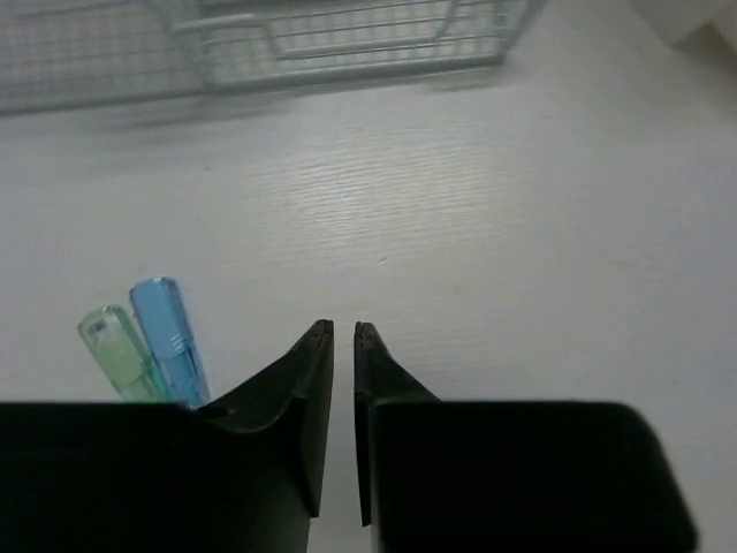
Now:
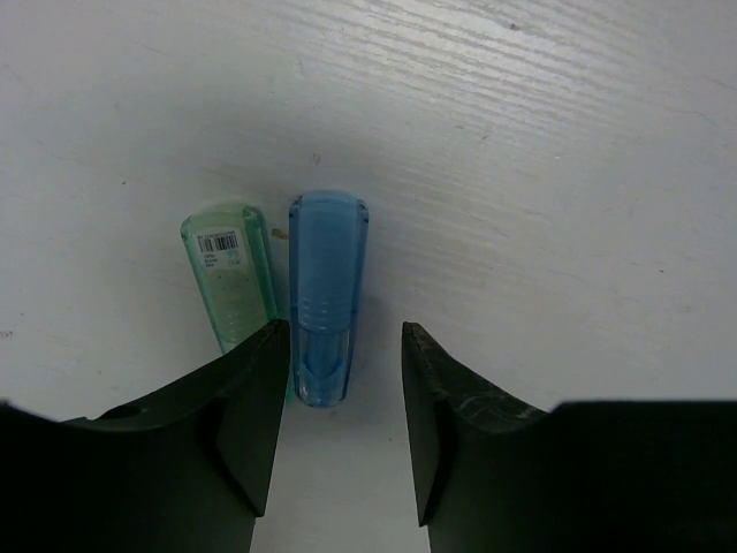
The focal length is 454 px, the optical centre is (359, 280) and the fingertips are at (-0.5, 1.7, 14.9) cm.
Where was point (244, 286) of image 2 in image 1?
[118, 347]
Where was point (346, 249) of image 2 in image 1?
[162, 303]
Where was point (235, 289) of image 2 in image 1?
[115, 351]
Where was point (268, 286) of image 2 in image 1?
[141, 344]
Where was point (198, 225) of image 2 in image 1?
[83, 322]
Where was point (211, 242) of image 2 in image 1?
[92, 328]
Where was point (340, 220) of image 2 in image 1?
[152, 289]
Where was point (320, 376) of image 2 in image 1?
[182, 387]
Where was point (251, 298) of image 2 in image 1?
[124, 353]
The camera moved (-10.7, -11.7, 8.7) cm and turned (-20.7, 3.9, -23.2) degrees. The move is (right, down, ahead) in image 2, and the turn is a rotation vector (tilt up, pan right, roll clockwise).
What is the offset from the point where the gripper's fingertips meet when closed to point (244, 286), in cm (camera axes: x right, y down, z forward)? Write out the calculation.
Same point in image 1: (118, 347)
Lens distortion: small
With the camera's turn undone = (118, 347) rotated by (20.7, -3.9, 23.2) degrees = (90, 66)
Parallax in y = 66 - 286 = -220 px
Pixels from centre = 66 - 280 = -214 px
Depth = (focal length * move down - pixels from centre * move ahead) / parallax = (454 * (-11.7) - (-214) * 8.7) / (-220) = (-5311.8 - (-1861.8)) / (-220) = -3450 / (-220) = 15.7 cm
Right of the camera = (x - centre x) * depth / focal length = (244 - 359) * 15.7 / 454 = -4.0 cm
Down from the camera = (y - centre y) * depth / focal length = (286 - 280) * 15.7 / 454 = 0.2 cm
From the fingertips = (right, down, depth) - fingertips = (-4.0, 0.2, 15.7) - (-0.5, 1.7, 14.9) = (-3.5, -1.5, 0.8) cm
Is that point where the fingertips would close? no
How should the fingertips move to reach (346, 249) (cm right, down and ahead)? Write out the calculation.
Same point in image 1: (162, 303)
Lens distortion: small
With the camera's turn undone = (162, 303) rotated by (20.7, -3.9, 23.2) degrees = (149, 38)
Parallax in y = 38 - 249 = -211 px
Pixels from centre = 38 - 280 = -242 px
Depth = (focal length * move down - pixels from centre * move ahead) / parallax = (454 * (-11.7) - (-242) * 8.7) / (-211) = (-5311.8 - (-2105.4)) / (-211) = -3206.4 / (-211) = 15.2 cm
Right of the camera = (x - centre x) * depth / focal length = (346 - 359) * 15.2 / 454 = -0.4 cm
Down from the camera = (y - centre y) * depth / focal length = (249 - 280) * 15.2 / 454 = -1.0 cm
From the fingertips = (right, down, depth) - fingertips = (-0.4, -1.0, 15.2) - (-0.5, 1.7, 14.9) = (0.1, -2.7, 0.3) cm
Is that point where the fingertips would close? no
